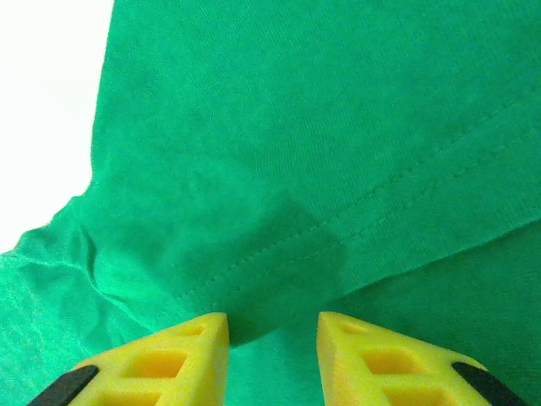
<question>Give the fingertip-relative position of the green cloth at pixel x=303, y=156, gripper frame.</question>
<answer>Right 0.8 cm; up 4.3 cm; forward 2.1 cm.</answer>
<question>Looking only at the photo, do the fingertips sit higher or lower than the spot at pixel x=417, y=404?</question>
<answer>Higher.</answer>
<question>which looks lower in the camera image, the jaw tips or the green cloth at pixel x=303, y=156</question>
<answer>The jaw tips.</answer>
